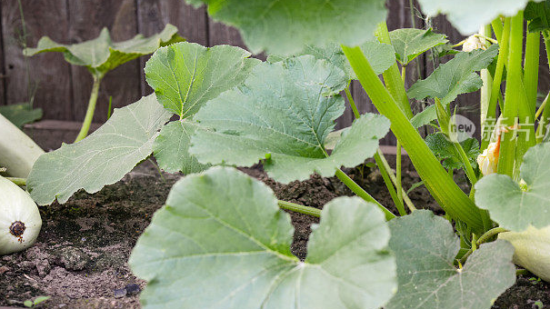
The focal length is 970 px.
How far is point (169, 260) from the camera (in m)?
1.122
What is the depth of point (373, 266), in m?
1.077
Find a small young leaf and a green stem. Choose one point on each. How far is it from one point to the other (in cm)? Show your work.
Small young leaf: at (285, 123), depth ≈ 131.6 cm
Green stem: at (415, 145), depth ≈ 129.4 cm
Gap across the image ≈ 17.6 cm
Depth gap = 131.6 - 129.4 = 2.2 cm
Total distance = √(gap across the image² + depth gap²) = √(17.6² + 2.2²) = 17.7 cm
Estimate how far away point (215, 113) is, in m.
1.314
